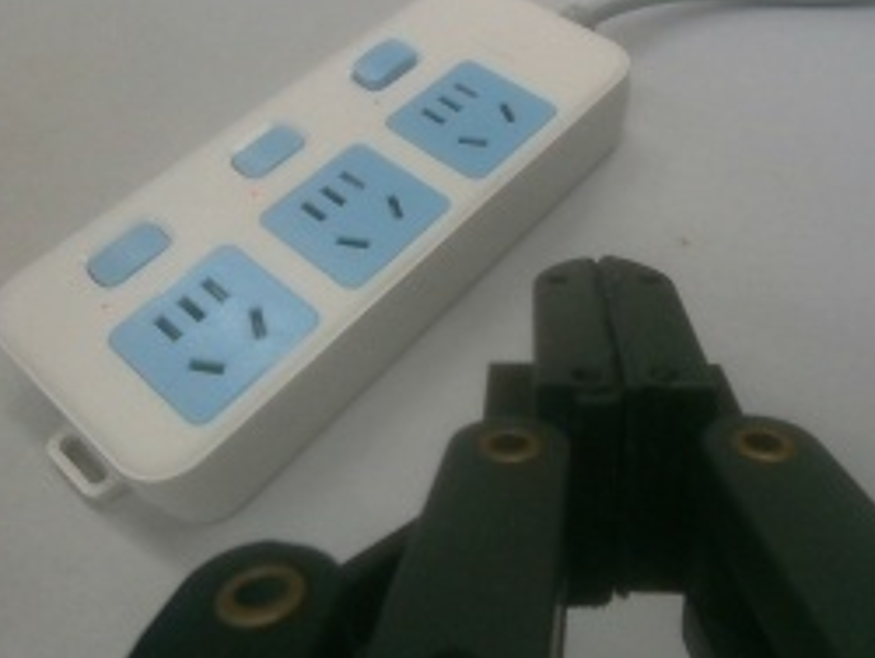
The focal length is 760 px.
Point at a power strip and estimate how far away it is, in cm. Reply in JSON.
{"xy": [201, 327], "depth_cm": 16.4}
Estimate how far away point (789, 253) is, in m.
0.21
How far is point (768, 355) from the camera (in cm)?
19.4
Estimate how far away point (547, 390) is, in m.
0.08
